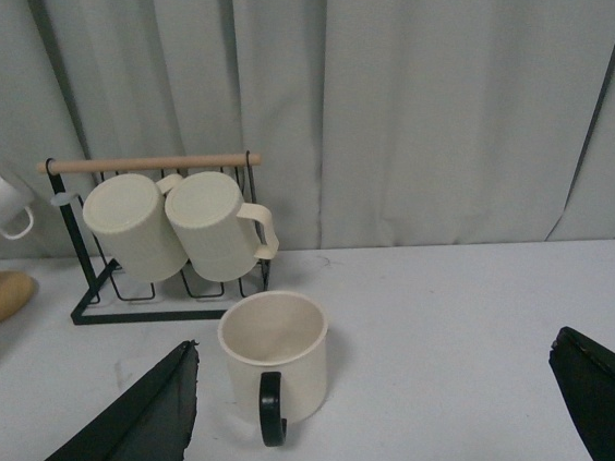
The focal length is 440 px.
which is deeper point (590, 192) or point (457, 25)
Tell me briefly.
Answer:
It would be point (590, 192).
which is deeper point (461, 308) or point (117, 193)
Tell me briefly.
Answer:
It would be point (461, 308).
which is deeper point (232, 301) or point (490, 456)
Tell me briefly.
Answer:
It would be point (232, 301).
